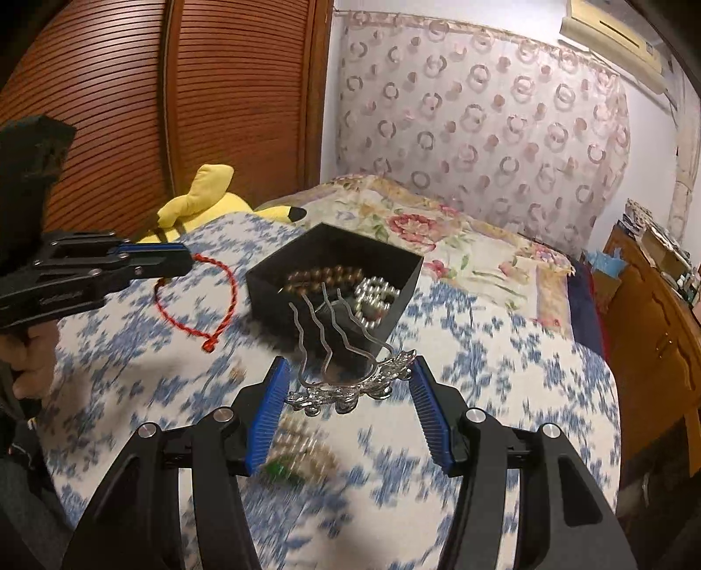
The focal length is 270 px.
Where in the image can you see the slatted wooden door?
[110,109]

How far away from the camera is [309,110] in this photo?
1.108 m

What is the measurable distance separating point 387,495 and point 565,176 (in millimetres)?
2117

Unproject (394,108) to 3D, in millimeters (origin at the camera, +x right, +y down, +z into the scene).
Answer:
(350, -1427, 1684)

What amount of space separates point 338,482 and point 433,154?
82.58 inches

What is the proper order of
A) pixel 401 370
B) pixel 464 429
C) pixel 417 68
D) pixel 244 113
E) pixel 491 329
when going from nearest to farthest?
pixel 464 429 → pixel 401 370 → pixel 491 329 → pixel 244 113 → pixel 417 68

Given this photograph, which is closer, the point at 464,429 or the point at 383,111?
the point at 464,429

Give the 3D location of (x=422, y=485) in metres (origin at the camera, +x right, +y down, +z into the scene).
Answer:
(0.052, 0.135, 0.153)

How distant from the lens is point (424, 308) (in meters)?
0.295

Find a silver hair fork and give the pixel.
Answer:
(347,400)

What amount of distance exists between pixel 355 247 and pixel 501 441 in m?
0.265

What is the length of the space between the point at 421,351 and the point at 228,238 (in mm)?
326

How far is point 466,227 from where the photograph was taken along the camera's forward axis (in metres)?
1.154

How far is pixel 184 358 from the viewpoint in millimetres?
218

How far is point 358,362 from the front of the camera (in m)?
0.214

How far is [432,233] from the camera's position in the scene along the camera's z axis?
1075 millimetres

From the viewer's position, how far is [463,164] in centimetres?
168.8

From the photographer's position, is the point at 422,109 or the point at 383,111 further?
the point at 383,111

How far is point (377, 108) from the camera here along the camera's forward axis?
1.738 m
